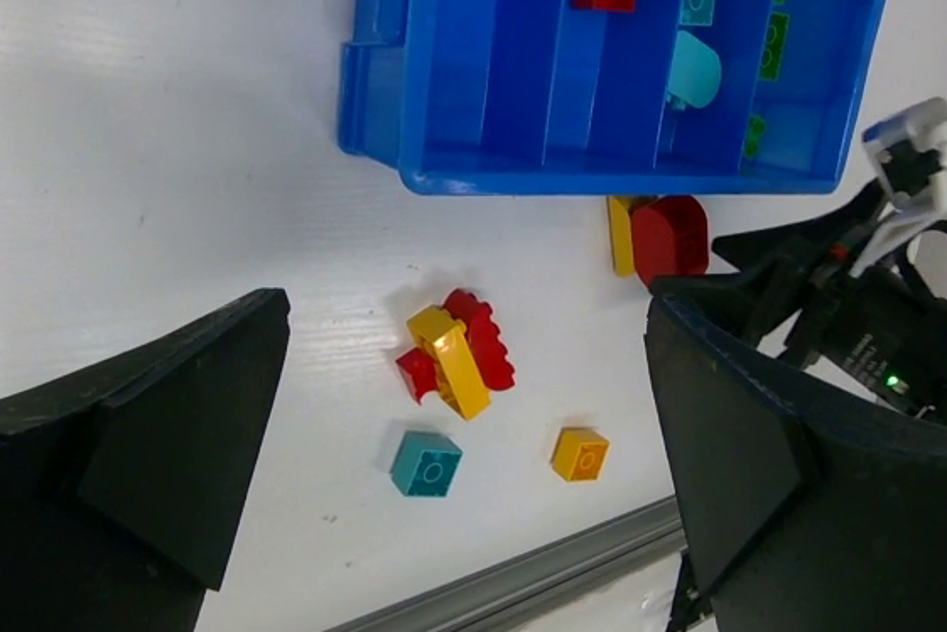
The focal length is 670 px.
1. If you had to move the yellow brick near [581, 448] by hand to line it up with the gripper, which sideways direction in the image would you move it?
left
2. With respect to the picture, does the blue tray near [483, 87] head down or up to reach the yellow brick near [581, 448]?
down
